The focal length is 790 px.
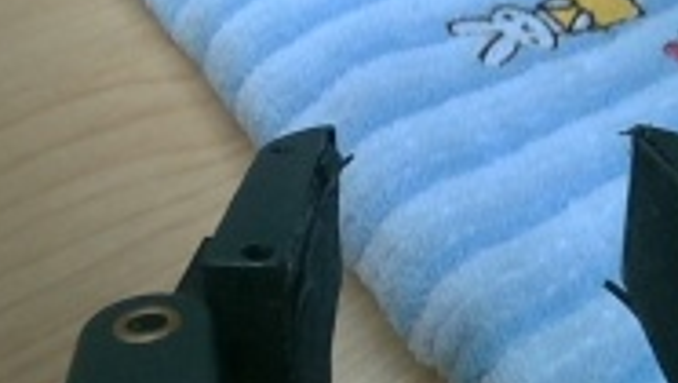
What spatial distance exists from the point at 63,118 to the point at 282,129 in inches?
2.44

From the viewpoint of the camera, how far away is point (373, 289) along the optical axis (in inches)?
6.39

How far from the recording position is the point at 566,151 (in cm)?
17.6

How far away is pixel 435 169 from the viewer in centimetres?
16.9

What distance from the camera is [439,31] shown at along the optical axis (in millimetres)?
197

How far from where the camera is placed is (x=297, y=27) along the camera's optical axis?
0.642ft

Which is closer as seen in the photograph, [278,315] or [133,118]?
[278,315]

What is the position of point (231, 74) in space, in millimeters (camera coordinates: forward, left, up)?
(195, 26, 29)

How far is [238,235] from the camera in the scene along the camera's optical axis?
3.01 inches

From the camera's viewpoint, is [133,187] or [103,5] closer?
[133,187]

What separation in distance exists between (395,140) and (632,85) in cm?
6.5

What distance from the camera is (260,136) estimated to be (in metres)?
0.19

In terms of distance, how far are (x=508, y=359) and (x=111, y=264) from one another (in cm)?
9.0

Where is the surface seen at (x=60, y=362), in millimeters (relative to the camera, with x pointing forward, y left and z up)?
(168, 56, -35)

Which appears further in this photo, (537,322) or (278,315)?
(537,322)

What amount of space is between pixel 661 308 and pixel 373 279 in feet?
0.26

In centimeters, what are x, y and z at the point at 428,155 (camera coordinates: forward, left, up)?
(17.1, -2.0, 0.8)

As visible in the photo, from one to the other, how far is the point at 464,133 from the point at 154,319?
0.385ft

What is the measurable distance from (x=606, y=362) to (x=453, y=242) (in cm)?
3.6

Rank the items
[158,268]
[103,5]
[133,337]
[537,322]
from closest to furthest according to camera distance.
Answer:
[133,337] → [537,322] → [158,268] → [103,5]

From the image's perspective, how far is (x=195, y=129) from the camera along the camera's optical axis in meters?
0.20

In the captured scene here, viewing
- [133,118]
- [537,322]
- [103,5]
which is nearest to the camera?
[537,322]

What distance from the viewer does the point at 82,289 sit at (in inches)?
7.00
